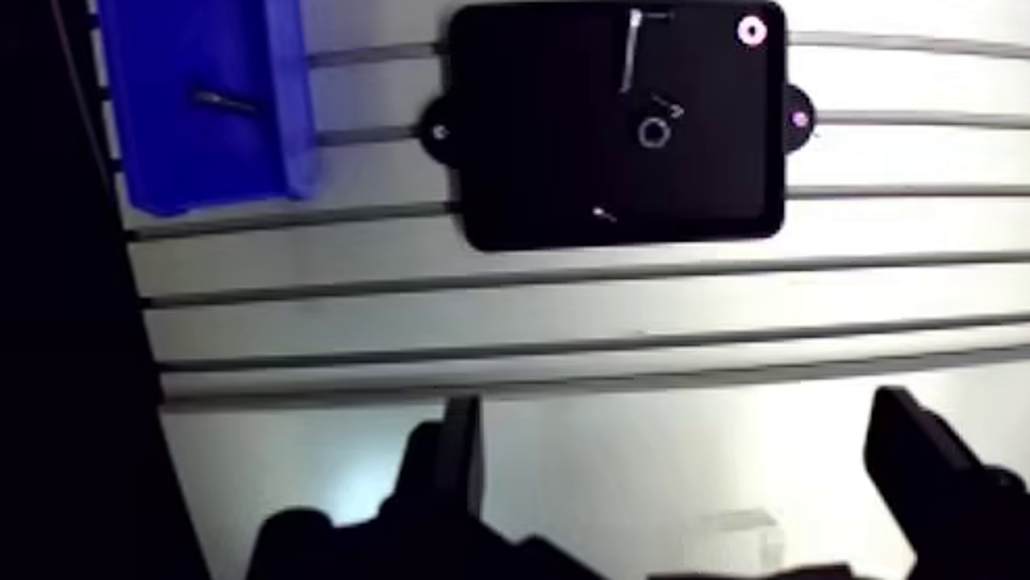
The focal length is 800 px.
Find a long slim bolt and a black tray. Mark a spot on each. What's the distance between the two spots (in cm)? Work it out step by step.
Long slim bolt: at (630, 49), depth: about 45.2 cm
Black tray: at (534, 170), depth: about 48.1 cm
Gap in the image plane: about 8.9 cm
Depth gap = 48.1 - 45.2 = 2.9 cm
Distance = sqrt(gap in the image plane^2 + depth gap^2) = sqrt(8.9^2 + 2.9^2) = 9.4 cm
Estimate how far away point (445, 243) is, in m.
0.506
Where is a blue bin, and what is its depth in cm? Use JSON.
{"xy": [159, 46], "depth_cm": 43.6}
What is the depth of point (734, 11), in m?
0.448
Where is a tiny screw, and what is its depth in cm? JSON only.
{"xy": [603, 213], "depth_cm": 49.1}
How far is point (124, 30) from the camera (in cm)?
38.7
